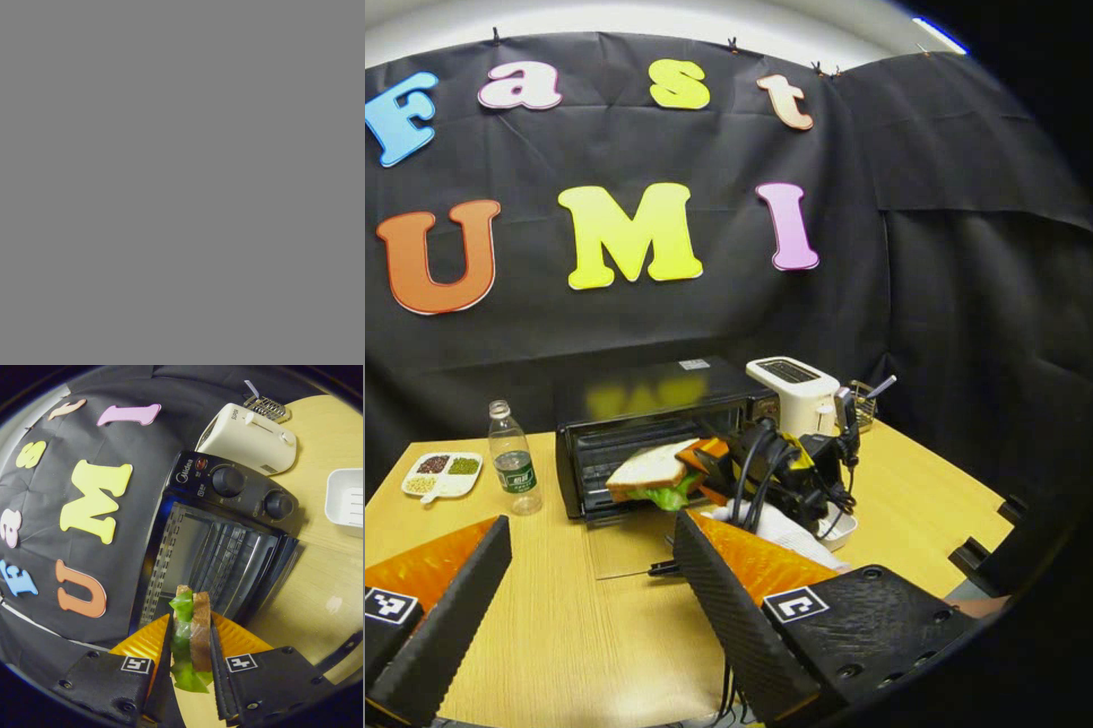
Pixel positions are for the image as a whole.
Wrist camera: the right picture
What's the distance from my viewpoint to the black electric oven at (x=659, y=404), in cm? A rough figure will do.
48 cm
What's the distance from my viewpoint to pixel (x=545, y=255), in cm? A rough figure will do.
72 cm
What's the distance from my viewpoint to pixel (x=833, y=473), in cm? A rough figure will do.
39 cm
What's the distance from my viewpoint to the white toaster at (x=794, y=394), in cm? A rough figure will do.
63 cm
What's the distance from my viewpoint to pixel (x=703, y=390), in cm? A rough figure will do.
54 cm
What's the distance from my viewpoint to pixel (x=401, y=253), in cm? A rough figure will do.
53 cm
